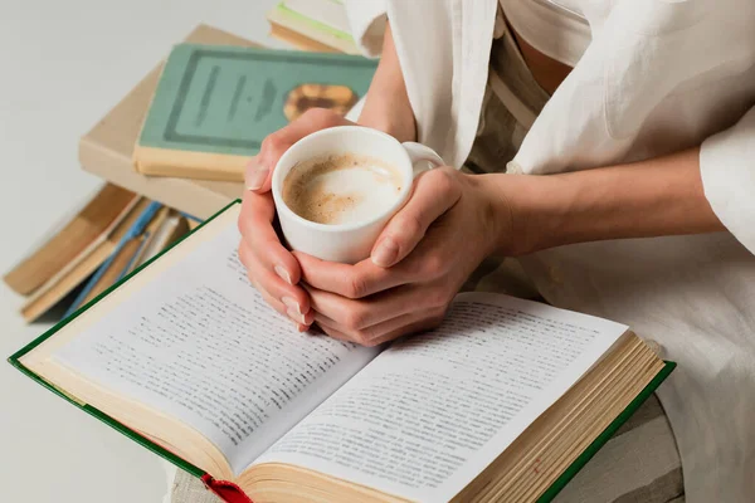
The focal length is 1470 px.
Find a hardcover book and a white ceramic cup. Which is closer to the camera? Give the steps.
Hardcover book: pixel (237, 105), depth ≈ 107.1 cm
White ceramic cup: pixel (351, 233), depth ≈ 71.2 cm
Comparison: 71.2 < 107.1
Answer: white ceramic cup
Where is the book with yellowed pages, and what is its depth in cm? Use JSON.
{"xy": [81, 267], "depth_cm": 115.7}
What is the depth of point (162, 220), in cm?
117.7
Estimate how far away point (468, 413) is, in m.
0.700
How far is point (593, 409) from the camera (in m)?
0.705
